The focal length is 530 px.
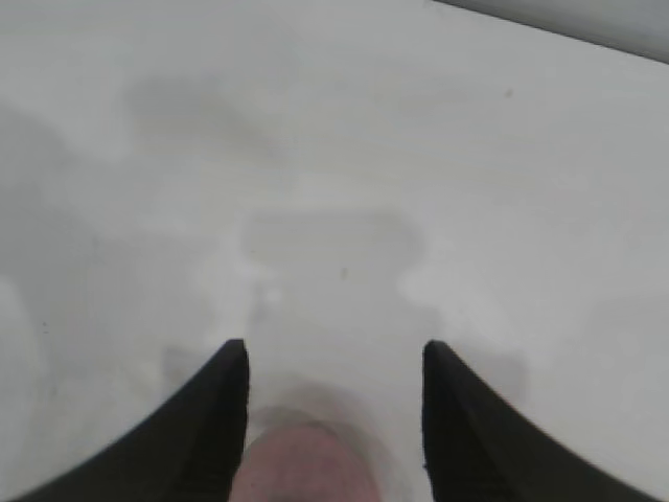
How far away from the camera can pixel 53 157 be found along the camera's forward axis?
23.9 cm

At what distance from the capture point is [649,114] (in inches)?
9.38

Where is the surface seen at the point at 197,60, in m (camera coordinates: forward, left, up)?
(0.241, 0.063, 0.080)

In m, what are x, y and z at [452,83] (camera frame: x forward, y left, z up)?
(0.240, -0.051, 0.070)

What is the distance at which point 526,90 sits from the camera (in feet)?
0.786

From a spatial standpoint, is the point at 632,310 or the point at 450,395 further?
the point at 632,310

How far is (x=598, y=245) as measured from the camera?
0.233 meters

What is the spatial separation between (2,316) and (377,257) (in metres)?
0.164

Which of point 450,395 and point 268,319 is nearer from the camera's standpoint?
point 450,395

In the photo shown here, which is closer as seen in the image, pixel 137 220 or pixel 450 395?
pixel 450 395

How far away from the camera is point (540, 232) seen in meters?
0.234

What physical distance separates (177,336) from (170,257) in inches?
1.34

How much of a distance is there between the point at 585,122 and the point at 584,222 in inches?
1.73

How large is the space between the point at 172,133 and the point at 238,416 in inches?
6.39

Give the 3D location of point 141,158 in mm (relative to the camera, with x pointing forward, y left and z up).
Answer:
(238, 87, 36)

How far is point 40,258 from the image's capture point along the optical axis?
236 millimetres

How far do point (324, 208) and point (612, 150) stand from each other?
128mm

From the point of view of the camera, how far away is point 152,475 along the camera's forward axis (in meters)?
0.070

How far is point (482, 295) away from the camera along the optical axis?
0.233 m

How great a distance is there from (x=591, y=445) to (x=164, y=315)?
0.621ft

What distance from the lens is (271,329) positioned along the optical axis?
0.761 ft
